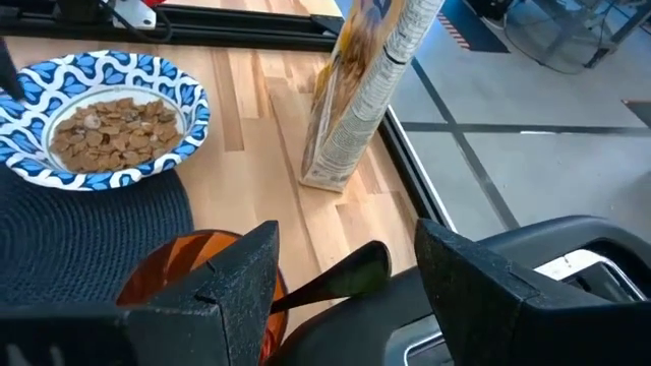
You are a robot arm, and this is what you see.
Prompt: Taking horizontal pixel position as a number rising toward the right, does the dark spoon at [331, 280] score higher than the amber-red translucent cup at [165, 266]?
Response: Yes.

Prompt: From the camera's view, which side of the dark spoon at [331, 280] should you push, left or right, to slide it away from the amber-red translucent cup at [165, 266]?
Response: Left.

